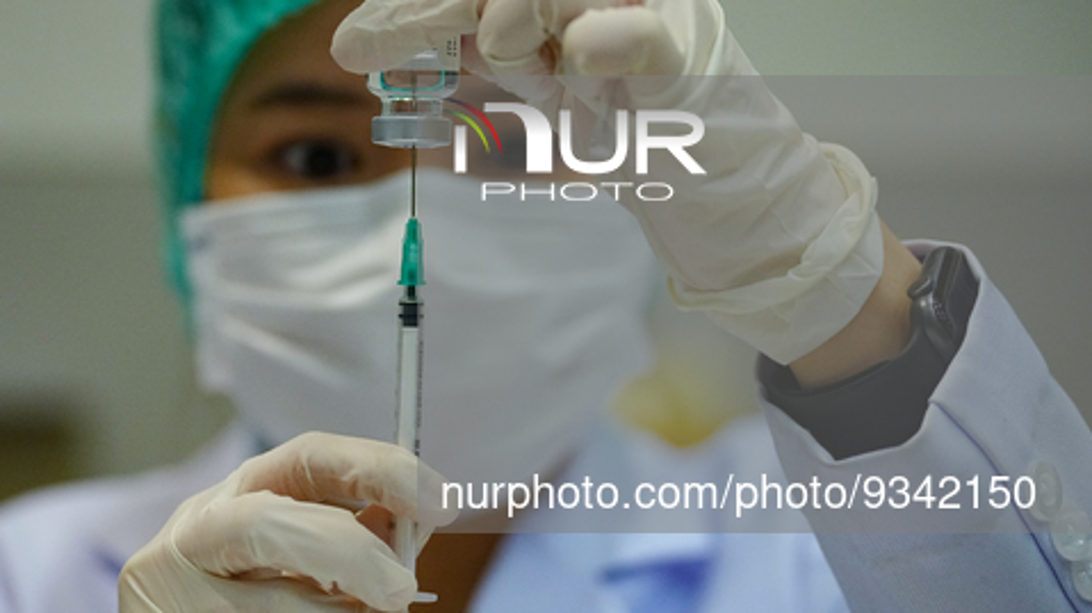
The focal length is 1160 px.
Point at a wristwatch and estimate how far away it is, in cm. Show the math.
Location: (890, 381)
Edge pixels: (812, 436), (979, 283)
Size in the image = sqrt((979 - 812)^2 + (436 - 283)^2) = 226 px
Physical size: about 5.5 cm
Distance = focal length * physical size / size in the image = 1160 * 5.5 / 226 = 28.2 cm
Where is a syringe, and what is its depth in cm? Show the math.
Location: (413, 131)
Edge pixels: (418, 600), (422, 53)
Size in the image = sqrt((422 - 418)^2 + (600 - 53)^2) = 547 px
Physical size: about 13.6 cm
Distance = focal length * physical size / size in the image = 1160 * 13.6 / 547 = 28.8 cm
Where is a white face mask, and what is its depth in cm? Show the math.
Location: (479, 315)
Edge pixels: (197, 297), (644, 333)
Size in the image = sqrt((644 - 197)^2 + (333 - 297)^2) = 448 px
Physical size: about 15.0 cm
Distance = focal length * physical size / size in the image = 1160 * 15.0 / 448 = 38.8 cm
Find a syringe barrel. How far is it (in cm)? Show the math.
Location: (409, 409)
Edge pixels: (404, 566), (411, 288)
Size in the image = sqrt((411 - 404)^2 + (566 - 288)^2) = 278 px
Physical size: about 7.2 cm
Distance = focal length * physical size / size in the image = 1160 * 7.2 / 278 = 30.0 cm
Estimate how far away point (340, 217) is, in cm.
40.3
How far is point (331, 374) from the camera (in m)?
0.399
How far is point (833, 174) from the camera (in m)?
0.288
